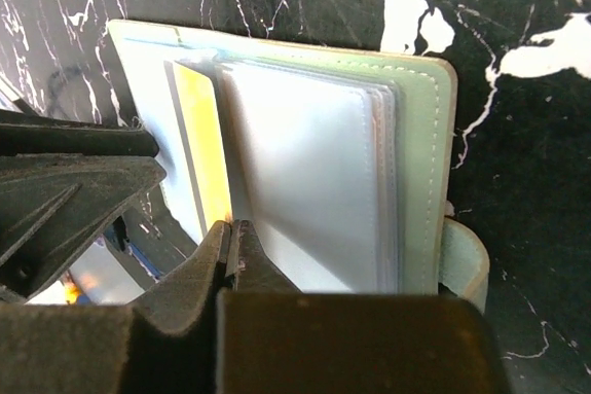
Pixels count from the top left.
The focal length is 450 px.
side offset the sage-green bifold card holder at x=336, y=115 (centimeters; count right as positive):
2.9
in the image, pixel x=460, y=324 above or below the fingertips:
below
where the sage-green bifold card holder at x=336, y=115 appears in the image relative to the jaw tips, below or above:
above
